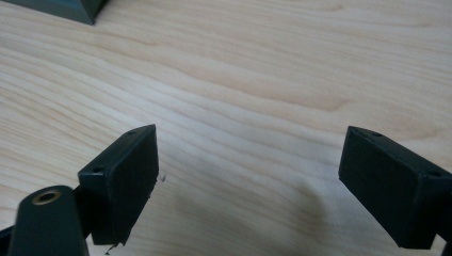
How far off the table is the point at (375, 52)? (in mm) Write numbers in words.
zero millimetres
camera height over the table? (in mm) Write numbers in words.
one hundred sixteen millimetres
